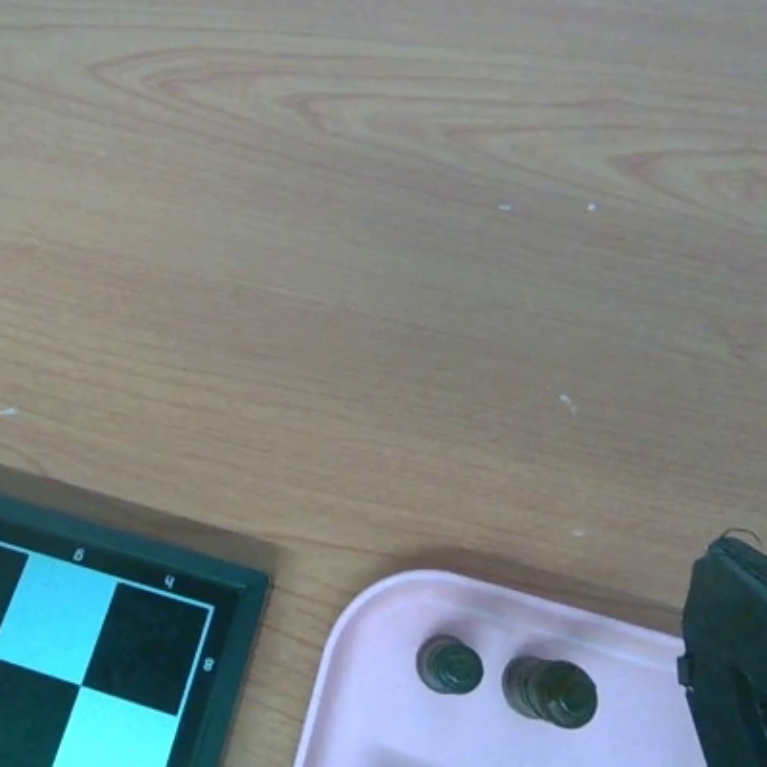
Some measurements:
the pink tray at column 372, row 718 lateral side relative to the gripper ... Right.
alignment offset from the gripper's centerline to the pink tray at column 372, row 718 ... Right: 1.2cm and down: 14.7cm.
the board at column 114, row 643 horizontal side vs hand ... Left.
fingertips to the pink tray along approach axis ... 8.4cm.
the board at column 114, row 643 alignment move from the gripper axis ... Left: 6.9cm and down: 12.5cm.
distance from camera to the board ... 23.4cm.
